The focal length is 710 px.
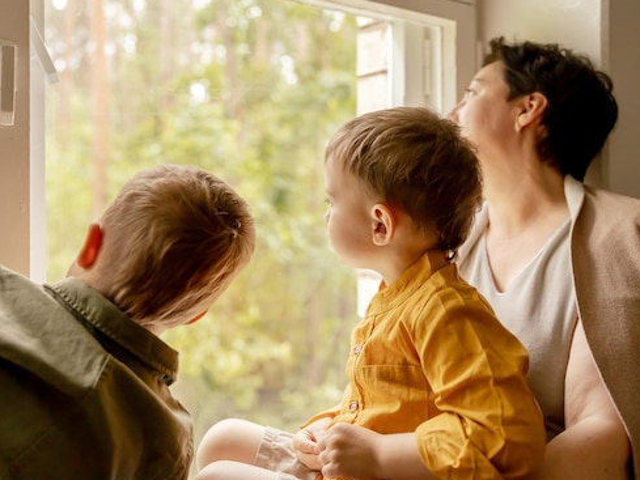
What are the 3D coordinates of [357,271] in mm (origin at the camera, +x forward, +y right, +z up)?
(1913, 102, -85)

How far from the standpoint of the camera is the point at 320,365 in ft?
9.06

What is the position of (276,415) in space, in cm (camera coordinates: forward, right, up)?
(259, -16, -64)

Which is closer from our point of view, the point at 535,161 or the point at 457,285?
the point at 457,285

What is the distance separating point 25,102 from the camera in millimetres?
1058

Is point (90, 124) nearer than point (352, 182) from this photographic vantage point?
No

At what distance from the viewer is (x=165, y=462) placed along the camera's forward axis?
0.86 meters

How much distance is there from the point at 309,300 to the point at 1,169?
5.77 feet

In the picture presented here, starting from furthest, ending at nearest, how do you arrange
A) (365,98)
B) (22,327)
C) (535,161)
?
(365,98)
(535,161)
(22,327)

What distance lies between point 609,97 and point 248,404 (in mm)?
1675

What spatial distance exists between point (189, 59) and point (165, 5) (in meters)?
0.21

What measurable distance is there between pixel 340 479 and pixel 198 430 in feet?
2.47

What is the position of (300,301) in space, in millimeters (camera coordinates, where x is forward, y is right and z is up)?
(2707, -76, -236)

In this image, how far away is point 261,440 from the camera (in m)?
1.13

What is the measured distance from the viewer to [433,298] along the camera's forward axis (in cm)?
99

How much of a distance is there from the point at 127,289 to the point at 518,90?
2.92ft

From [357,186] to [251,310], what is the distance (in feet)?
5.34

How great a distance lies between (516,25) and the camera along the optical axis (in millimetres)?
1634

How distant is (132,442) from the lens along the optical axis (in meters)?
0.83

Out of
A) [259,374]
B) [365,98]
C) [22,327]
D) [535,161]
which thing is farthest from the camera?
[259,374]

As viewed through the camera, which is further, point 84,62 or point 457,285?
point 84,62

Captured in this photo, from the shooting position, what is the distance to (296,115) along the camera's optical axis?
2760 millimetres

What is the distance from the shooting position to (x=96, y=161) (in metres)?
2.11
